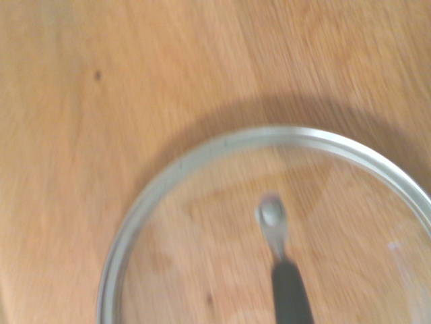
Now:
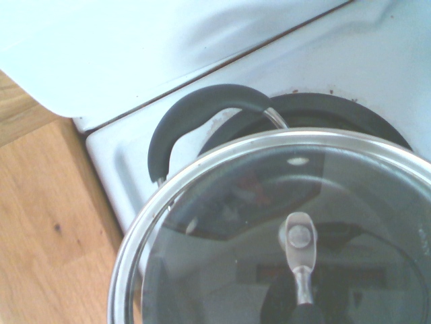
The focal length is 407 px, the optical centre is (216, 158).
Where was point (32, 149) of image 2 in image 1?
out of view
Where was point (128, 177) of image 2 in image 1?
out of view
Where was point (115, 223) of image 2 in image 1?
out of view
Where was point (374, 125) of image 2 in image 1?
out of view
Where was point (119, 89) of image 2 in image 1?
out of view
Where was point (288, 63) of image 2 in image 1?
out of view
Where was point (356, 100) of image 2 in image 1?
out of view
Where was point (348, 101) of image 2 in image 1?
out of view
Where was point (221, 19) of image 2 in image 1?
out of view
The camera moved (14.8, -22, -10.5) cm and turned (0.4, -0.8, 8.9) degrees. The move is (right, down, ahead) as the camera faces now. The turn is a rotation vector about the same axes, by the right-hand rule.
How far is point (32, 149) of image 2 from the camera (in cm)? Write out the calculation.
Match in image 1: out of view, so can't triangulate
Depth ≈ 32.8 cm
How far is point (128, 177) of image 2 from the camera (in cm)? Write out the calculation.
Match in image 1: out of view, so can't triangulate
Depth ≈ 33.3 cm
